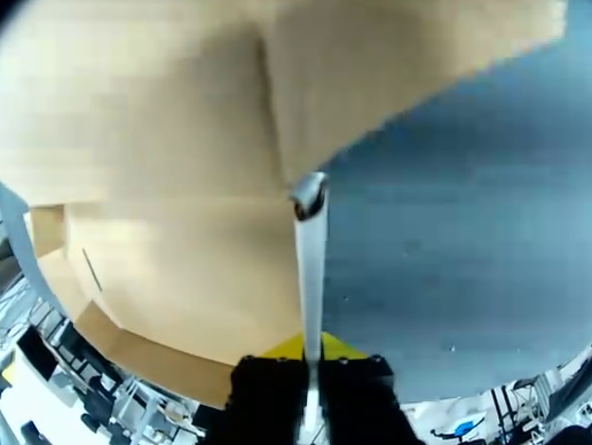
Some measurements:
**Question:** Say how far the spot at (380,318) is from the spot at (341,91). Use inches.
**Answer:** Around 4.6 inches.

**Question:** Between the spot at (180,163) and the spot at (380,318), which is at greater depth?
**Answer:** The spot at (380,318).

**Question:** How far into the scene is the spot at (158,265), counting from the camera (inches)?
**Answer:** Around 4.9 inches.

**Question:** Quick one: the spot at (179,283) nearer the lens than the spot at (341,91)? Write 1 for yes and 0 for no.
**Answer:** 0

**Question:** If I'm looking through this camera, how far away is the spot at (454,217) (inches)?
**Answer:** Around 3.7 inches.

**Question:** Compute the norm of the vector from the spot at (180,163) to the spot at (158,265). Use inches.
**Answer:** Around 2.6 inches.

